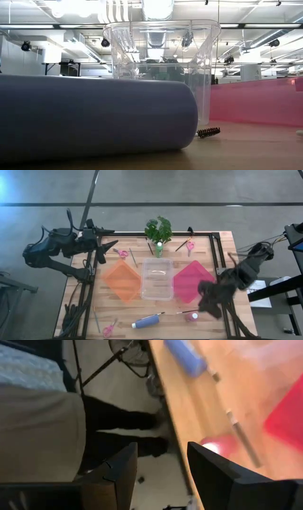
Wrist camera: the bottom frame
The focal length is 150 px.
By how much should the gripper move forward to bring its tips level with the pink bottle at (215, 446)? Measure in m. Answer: Approx. 0.124 m
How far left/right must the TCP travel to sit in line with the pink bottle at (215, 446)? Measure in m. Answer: 0.094 m to the right
